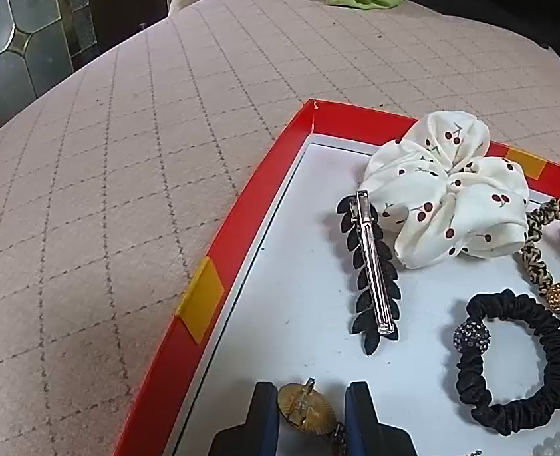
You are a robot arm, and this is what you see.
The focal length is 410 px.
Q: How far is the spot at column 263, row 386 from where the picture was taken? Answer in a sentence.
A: Looking through the camera, the spot at column 263, row 386 is about 11.3 centimetres away.
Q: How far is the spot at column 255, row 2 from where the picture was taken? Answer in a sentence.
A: Looking through the camera, the spot at column 255, row 2 is about 47.2 centimetres away.
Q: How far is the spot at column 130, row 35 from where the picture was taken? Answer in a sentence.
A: Looking through the camera, the spot at column 130, row 35 is about 82.8 centimetres away.
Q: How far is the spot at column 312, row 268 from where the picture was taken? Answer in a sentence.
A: Looking through the camera, the spot at column 312, row 268 is about 16.7 centimetres away.
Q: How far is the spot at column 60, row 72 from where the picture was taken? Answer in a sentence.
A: Looking through the camera, the spot at column 60, row 72 is about 70.2 centimetres away.
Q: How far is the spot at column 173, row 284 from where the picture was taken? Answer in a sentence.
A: Looking through the camera, the spot at column 173, row 284 is about 16.7 centimetres away.
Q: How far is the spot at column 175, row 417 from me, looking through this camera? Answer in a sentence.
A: The estimated depth of the spot at column 175, row 417 from the camera is 11.6 centimetres.
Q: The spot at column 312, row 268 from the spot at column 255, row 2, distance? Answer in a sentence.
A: A straight line from the spot at column 312, row 268 to the spot at column 255, row 2 would be 43.8 centimetres long.
